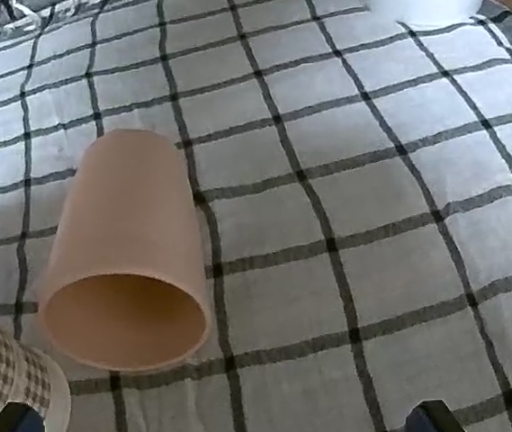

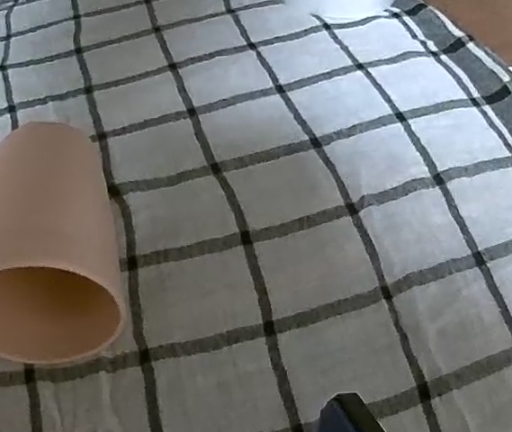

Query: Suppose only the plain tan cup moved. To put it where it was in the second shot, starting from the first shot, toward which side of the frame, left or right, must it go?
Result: left
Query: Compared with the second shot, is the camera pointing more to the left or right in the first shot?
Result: left
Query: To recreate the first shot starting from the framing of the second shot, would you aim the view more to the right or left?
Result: left
